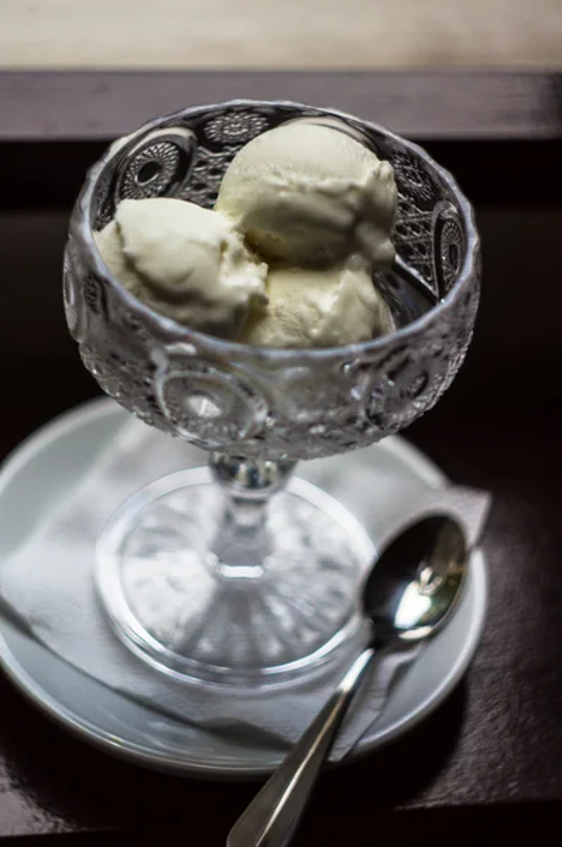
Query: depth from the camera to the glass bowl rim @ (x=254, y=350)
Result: 376 millimetres
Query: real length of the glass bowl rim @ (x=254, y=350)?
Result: 96 millimetres
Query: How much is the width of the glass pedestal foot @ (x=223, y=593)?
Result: 78 millimetres
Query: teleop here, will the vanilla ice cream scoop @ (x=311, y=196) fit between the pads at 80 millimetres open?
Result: yes
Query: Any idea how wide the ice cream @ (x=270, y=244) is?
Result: 70 millimetres
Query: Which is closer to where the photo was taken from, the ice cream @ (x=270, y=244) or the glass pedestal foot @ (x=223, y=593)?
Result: the ice cream
